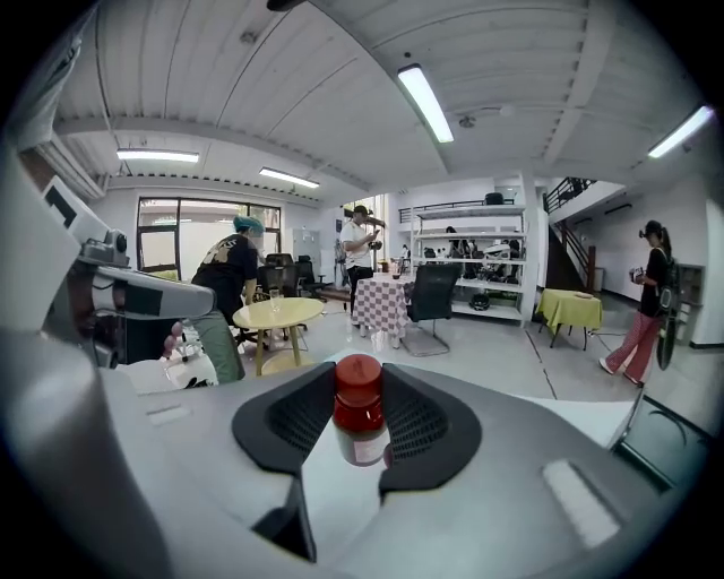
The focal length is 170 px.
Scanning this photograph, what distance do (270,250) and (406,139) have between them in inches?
171.05

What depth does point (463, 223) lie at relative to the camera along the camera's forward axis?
6504mm

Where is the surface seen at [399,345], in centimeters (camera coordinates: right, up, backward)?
(48.2, -76.1, -200.5)

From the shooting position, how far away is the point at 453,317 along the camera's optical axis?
280.3cm

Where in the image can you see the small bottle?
(360, 424)

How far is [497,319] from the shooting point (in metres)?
2.510

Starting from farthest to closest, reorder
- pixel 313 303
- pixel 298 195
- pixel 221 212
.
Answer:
pixel 298 195, pixel 221 212, pixel 313 303

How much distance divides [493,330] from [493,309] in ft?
1.985

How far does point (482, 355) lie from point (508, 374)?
395mm

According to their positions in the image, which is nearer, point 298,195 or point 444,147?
point 444,147

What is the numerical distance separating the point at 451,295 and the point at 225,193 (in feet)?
16.993

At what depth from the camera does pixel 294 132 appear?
6.347 feet

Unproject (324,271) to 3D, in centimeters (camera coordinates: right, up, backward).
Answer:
(-110.1, 35.5, -506.6)

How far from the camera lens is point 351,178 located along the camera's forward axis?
352.9 cm

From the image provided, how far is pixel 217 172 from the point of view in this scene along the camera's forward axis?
2.561 m

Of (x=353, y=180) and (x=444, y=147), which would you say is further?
(x=353, y=180)

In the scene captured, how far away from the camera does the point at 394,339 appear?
6.305ft

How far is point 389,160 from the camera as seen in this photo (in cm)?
281.9
